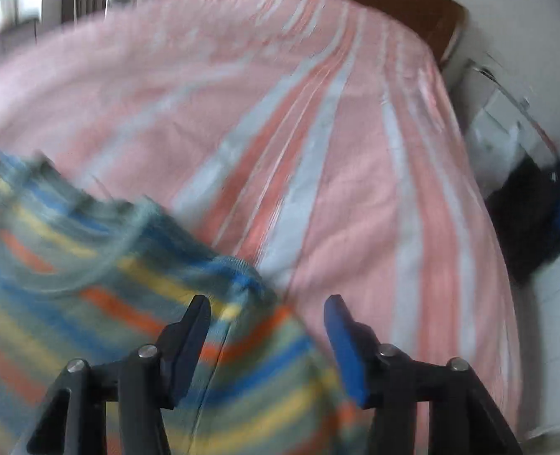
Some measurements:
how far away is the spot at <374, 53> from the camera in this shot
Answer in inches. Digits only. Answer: 30.4
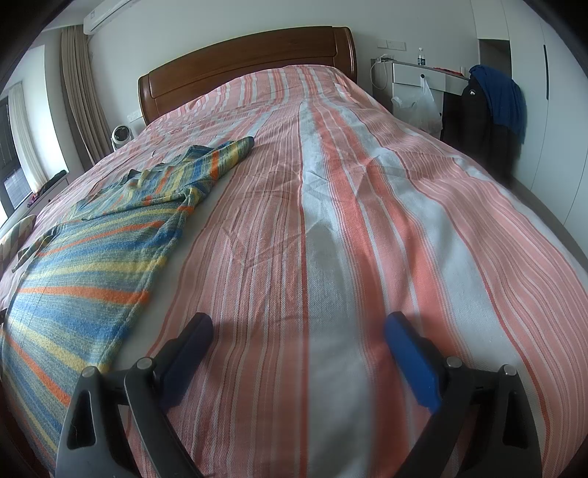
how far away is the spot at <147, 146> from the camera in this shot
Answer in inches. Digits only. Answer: 24.4
